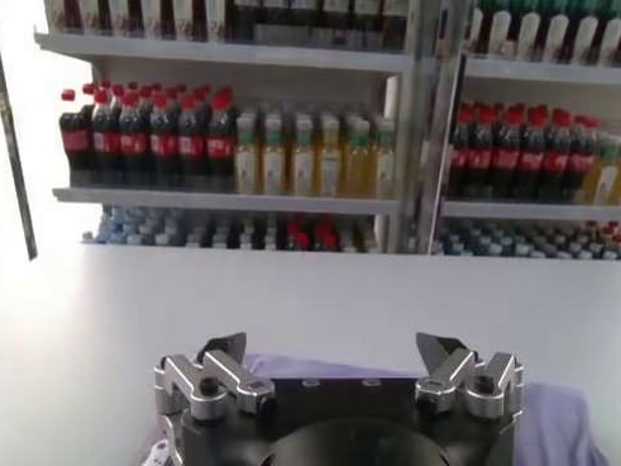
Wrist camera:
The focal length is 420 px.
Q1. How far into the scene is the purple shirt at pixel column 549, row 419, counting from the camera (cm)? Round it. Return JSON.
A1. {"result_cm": 31}

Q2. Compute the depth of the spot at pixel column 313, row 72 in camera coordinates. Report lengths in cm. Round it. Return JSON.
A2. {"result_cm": 133}

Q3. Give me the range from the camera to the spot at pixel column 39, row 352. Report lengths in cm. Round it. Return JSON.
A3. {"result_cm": 35}

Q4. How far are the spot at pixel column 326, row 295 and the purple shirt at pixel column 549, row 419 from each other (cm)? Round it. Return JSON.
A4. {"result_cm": 24}

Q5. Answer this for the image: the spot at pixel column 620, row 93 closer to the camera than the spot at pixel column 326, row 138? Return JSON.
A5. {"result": false}

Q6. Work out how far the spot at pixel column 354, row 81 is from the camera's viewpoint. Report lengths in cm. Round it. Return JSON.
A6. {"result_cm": 135}

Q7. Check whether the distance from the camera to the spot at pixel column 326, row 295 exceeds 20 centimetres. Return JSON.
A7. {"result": true}

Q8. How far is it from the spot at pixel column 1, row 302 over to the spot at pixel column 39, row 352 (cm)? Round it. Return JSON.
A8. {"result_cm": 11}

